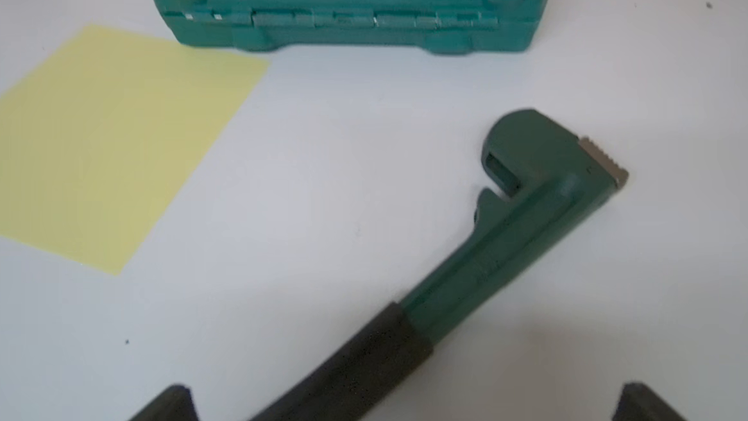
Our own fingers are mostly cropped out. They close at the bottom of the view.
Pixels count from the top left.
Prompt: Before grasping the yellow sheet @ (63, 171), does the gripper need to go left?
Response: Yes

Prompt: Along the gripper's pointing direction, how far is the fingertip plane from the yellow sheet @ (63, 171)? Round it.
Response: 14 cm

